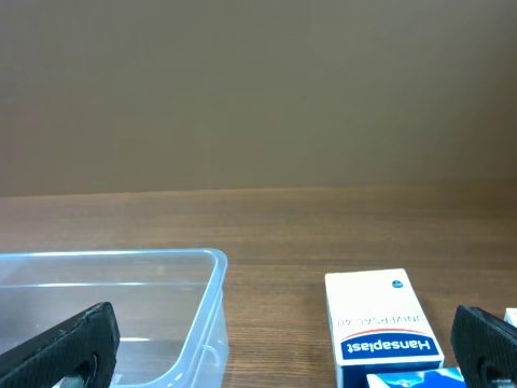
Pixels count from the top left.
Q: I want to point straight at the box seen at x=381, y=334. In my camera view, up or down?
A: Head down to aim at the box seen at x=381, y=334.
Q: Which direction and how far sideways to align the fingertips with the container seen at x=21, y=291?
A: 25.3 cm left, more or less.
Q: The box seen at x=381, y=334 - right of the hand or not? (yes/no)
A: Yes.
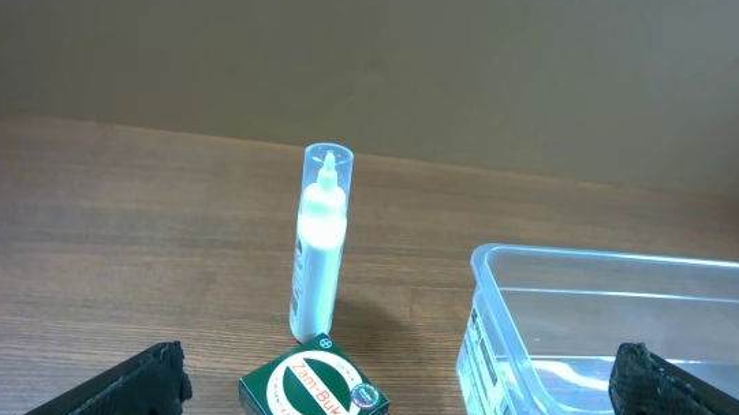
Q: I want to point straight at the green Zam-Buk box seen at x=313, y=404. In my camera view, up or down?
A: Head down to aim at the green Zam-Buk box.
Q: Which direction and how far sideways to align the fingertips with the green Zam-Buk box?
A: 4.9 cm left, more or less.
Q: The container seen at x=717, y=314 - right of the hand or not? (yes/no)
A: Yes.
